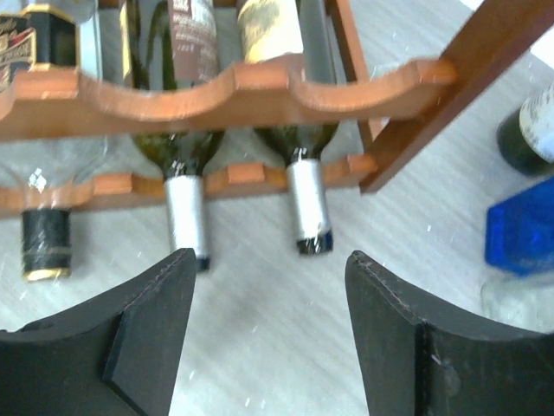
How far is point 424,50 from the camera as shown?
1.322 feet

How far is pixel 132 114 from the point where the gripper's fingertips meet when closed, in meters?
0.10

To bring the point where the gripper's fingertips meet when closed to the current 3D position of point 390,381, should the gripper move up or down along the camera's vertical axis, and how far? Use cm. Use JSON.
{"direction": "down", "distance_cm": 2.3}

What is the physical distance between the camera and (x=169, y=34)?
266 mm

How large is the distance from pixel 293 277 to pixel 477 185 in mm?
202

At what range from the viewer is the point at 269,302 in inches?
11.55

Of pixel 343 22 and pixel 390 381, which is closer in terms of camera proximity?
pixel 390 381

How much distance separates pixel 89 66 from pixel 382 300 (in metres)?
0.28

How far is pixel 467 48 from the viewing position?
0.18 meters

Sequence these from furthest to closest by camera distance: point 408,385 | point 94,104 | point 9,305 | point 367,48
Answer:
1. point 367,48
2. point 9,305
3. point 94,104
4. point 408,385

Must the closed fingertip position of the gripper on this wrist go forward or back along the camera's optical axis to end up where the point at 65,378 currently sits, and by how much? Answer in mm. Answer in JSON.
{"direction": "back", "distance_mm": 91}

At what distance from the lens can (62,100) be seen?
0.16 meters

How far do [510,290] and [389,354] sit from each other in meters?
0.28

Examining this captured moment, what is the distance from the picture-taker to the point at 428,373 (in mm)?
69

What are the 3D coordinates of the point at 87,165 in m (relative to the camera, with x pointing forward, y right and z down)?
(0.272, -0.138, -0.031)

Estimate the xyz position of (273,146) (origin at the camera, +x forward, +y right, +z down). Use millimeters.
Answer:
(300, -3, -49)

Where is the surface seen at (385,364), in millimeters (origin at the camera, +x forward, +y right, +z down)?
(96, 28, 40)

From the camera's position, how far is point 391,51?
0.40m

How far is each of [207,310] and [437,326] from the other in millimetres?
234

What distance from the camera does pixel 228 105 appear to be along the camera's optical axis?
0.19m

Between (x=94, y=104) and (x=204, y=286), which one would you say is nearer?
(x=94, y=104)

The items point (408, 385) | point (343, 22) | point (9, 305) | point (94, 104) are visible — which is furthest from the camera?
point (343, 22)

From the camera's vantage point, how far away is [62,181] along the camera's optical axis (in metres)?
0.26

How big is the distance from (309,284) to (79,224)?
0.19 meters

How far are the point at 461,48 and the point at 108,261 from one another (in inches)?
10.69

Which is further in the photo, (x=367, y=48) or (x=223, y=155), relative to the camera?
(x=367, y=48)

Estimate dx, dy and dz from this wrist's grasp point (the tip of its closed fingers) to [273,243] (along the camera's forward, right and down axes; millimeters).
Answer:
(161, 1, 9)
